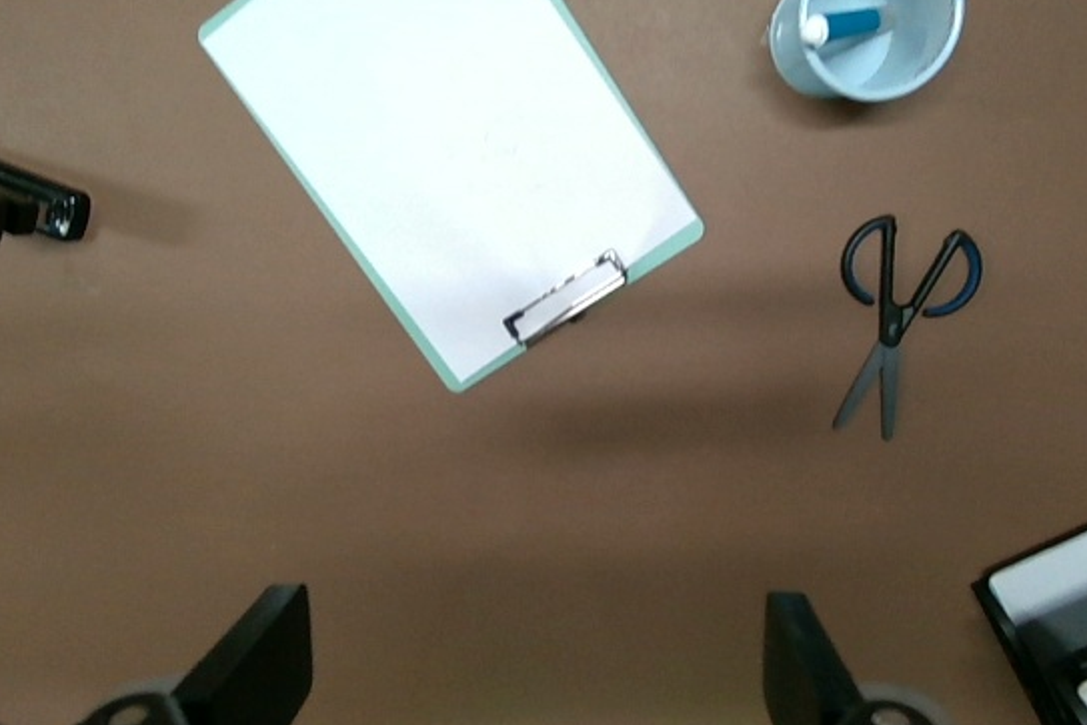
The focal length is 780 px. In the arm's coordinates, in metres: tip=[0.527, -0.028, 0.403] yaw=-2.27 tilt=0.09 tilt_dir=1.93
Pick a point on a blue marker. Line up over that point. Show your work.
Blue marker: pixel (837, 25)
Where the gripper would land: (599, 302)
Offset right in the picture ≈ 0.139 m
Offset up in the picture ≈ 0.172 m
Picture right, in the arm's axes = (cos(yaw), sin(yaw)) = (cos(-2.27), sin(-2.27)) = (-0.644, -0.765)
Picture up, in the arm's axes = (-sin(yaw), cos(yaw)) = (0.765, -0.644)
Move = offset right × picture right + offset up × picture up = 0.139 × (-0.644, -0.765) + 0.172 × (0.765, -0.644) = (0.042, -0.217) m
New position = tip + move = (0.527, -0.028) + (0.042, -0.217) = (0.569, -0.245) m
Length of the move = √(0.042² + (-0.217)²) = 0.221 m
Already lined up (within 0.02 m)? 0.221 ≥ 0.02, so no
